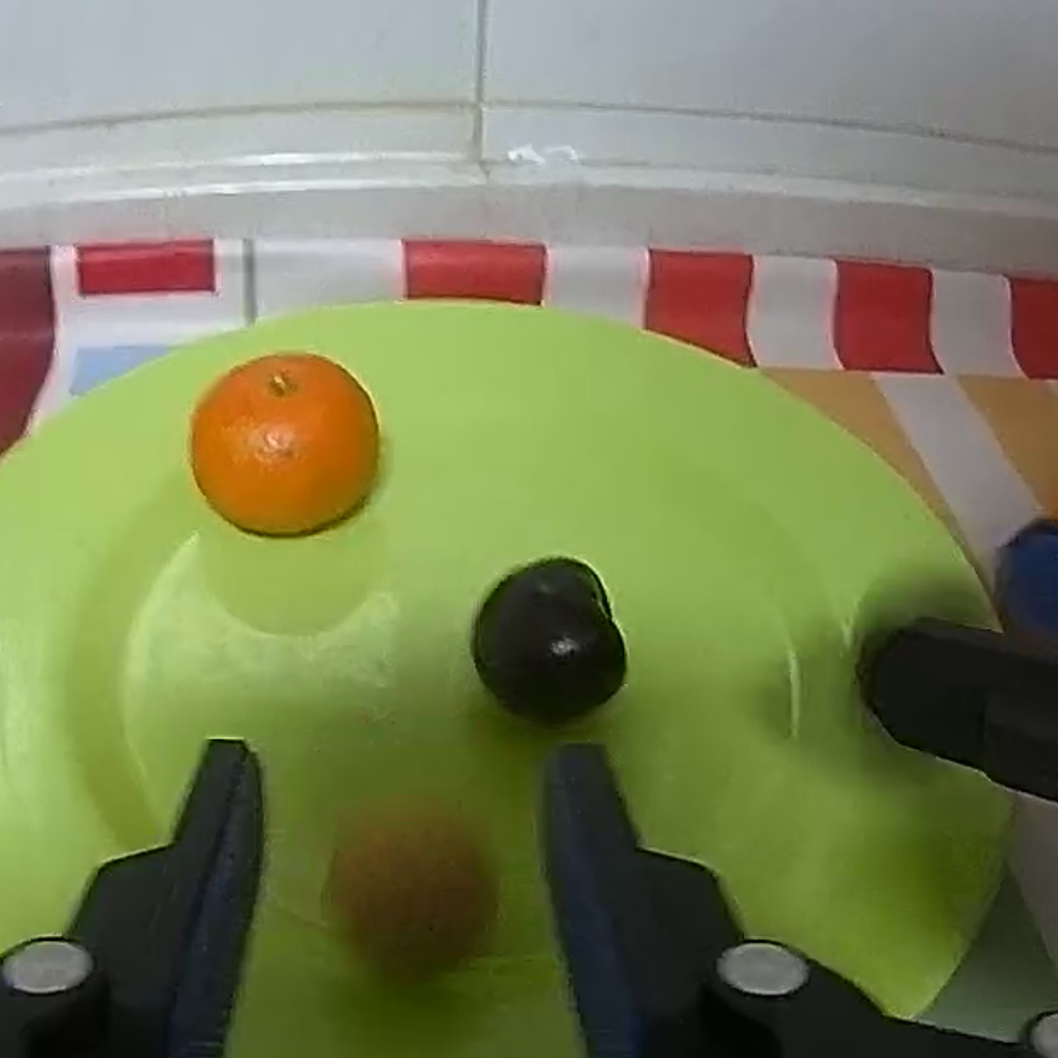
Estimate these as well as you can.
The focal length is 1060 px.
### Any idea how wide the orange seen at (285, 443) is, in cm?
approximately 4.1 cm

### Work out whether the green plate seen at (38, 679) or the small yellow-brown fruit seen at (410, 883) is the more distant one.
the green plate

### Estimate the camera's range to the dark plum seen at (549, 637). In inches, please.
approximately 7.1 in

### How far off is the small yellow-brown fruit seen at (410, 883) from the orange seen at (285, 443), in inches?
approximately 3.7 in

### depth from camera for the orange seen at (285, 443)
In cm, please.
approximately 21.6 cm

